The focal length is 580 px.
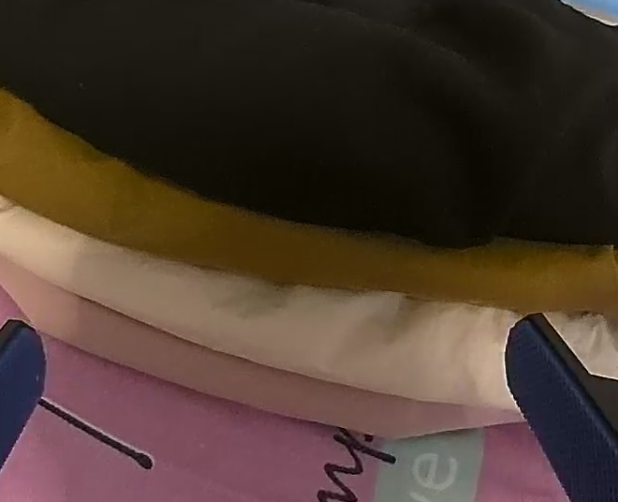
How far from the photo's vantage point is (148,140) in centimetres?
21.9

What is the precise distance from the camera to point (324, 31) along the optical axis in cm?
20.6

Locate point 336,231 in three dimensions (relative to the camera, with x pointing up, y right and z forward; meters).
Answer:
(0.007, 0.011, 0.226)

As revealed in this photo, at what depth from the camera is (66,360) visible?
26.6cm

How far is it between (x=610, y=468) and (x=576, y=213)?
15.1cm

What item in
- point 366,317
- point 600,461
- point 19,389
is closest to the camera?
point 600,461

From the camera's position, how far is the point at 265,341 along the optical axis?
0.240 metres

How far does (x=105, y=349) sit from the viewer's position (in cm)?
26.7

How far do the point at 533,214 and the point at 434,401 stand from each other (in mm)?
90

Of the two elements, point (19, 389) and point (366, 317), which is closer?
point (19, 389)

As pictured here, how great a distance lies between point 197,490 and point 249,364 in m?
0.060

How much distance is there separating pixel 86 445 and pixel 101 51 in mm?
169

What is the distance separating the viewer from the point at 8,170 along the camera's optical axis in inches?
9.50

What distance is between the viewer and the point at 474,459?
0.254 meters

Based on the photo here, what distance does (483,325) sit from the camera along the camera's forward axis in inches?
9.22

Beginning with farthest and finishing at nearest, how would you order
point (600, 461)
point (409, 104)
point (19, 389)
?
point (409, 104) → point (19, 389) → point (600, 461)

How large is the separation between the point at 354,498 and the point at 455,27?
203 millimetres

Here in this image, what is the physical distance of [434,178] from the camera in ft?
0.657

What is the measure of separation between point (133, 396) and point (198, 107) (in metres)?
0.138

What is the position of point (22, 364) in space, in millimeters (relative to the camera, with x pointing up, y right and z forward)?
(-23, -53, 99)

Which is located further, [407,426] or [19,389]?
[407,426]

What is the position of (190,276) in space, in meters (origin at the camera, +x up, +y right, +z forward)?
(-0.011, -0.050, 0.242)

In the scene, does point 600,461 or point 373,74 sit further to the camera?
point 373,74
